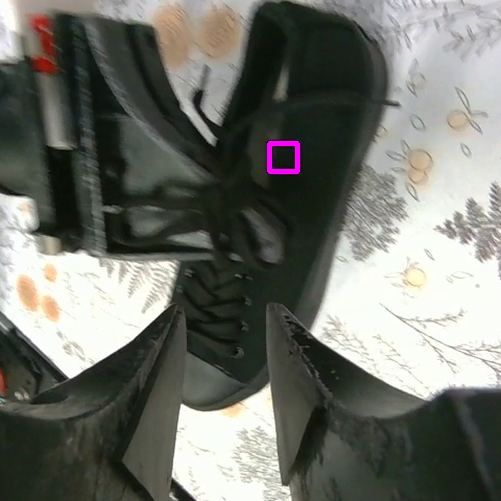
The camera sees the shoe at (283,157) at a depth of 20.2 cm.
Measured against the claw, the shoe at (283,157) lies right.
